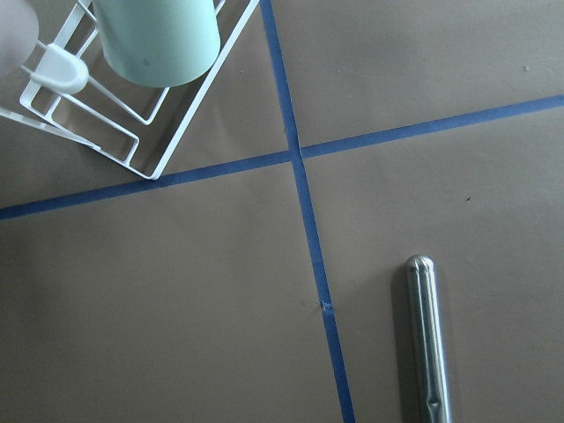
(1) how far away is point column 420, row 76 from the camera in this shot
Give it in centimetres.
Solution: 34.8 cm.
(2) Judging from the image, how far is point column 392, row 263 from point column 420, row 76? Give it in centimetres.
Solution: Around 16.0 cm.
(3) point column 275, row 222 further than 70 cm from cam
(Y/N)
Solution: N
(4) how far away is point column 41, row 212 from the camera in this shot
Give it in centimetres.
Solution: 35.2 cm or so.
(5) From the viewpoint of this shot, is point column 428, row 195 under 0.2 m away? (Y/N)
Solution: N
